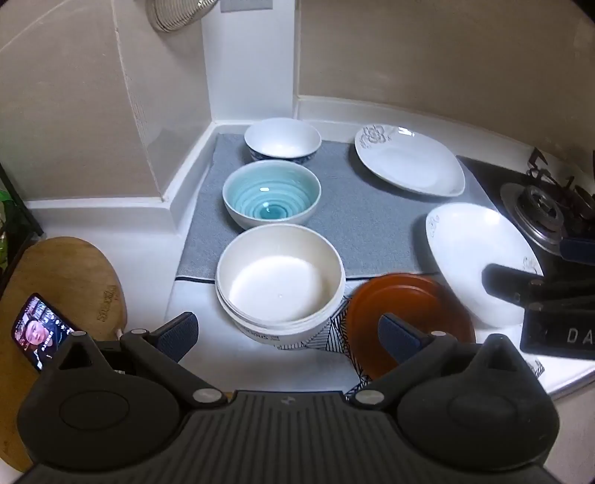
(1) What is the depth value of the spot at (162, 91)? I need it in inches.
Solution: About 10.2 inches.
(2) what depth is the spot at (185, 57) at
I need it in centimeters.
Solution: That's 29.0 centimeters.
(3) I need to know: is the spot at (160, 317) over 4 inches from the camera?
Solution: Yes.
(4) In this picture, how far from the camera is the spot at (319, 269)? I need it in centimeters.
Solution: Roughly 28.6 centimeters from the viewpoint.
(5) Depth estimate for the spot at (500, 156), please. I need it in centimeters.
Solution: The depth is 55.0 centimeters.
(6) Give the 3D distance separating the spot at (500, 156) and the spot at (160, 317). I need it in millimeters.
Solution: approx 810 millimeters
